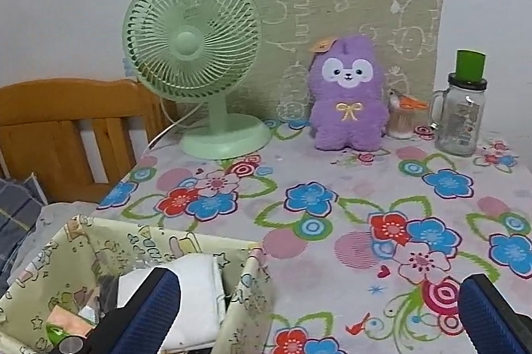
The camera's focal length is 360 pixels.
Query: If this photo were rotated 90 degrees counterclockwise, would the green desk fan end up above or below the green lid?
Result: below
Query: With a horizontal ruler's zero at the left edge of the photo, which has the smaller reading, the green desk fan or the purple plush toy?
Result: the green desk fan
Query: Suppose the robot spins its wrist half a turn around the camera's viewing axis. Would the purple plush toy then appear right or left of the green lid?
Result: right
